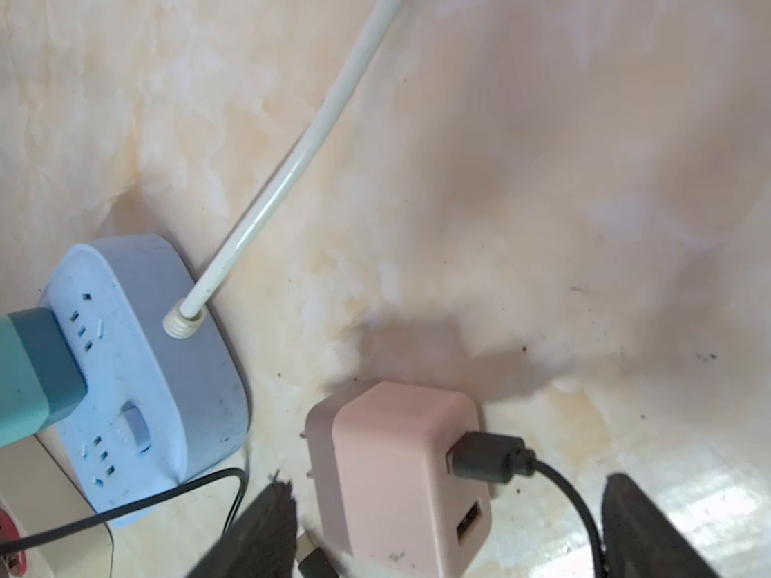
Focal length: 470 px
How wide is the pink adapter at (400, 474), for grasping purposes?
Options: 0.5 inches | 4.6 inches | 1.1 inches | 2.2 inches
2.2 inches
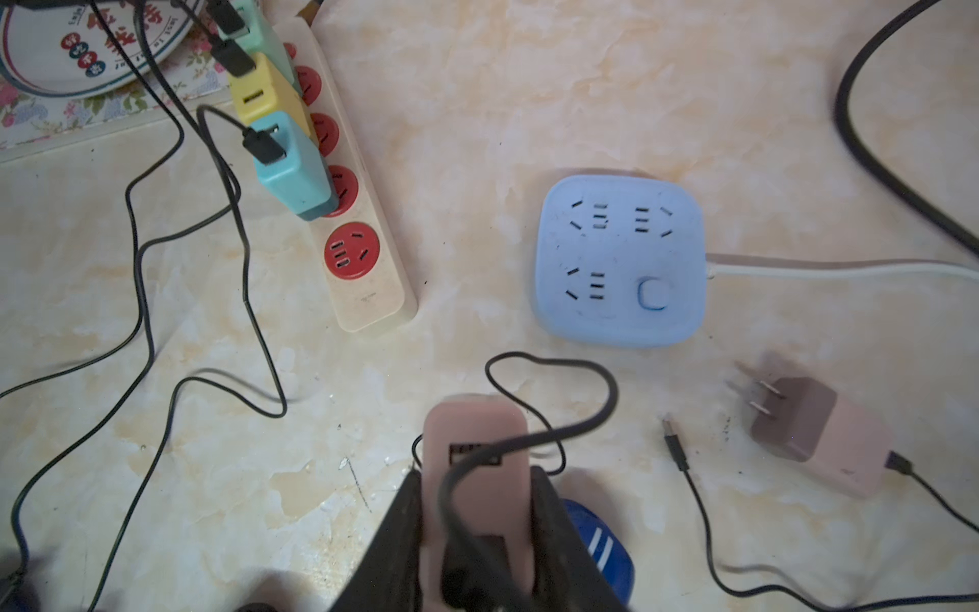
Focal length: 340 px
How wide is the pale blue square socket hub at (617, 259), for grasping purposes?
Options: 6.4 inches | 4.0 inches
4.0 inches
